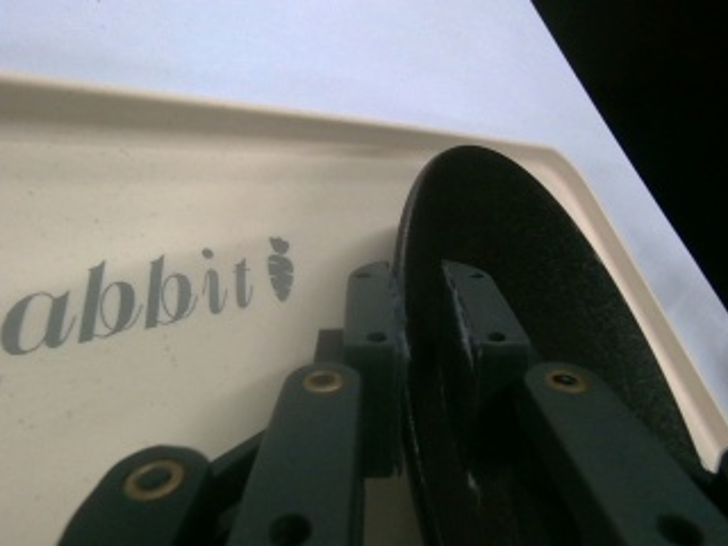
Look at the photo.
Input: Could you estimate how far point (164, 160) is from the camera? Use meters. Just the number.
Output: 0.131
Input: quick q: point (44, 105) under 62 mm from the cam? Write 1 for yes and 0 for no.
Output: 0
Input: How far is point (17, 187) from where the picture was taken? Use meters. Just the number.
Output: 0.104
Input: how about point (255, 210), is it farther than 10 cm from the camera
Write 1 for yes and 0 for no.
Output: 1
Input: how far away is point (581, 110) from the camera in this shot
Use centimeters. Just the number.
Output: 46.6
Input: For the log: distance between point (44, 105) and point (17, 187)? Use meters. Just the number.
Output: 0.020
